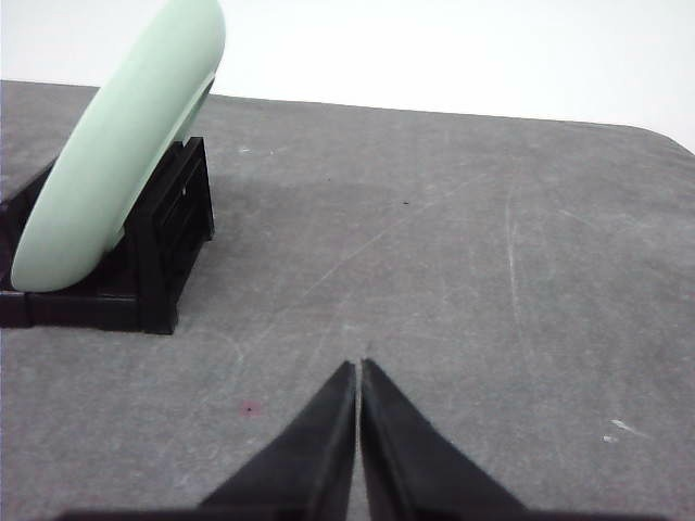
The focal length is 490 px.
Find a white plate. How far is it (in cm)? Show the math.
Location: (146, 107)
Endpoints: (79, 121), (154, 167)
Size in pixels = √((154 - 79)² + (167 - 121)²) = 88 px
Real size ≈ 3.8 cm
Depth = focal length · real size / size in pixels = 490 · 3.8 / 88 = 21.2 cm
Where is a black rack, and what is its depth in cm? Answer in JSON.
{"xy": [131, 293], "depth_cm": 28.1}
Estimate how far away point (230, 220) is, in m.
0.404
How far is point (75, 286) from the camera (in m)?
0.281
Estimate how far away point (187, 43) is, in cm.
22.4
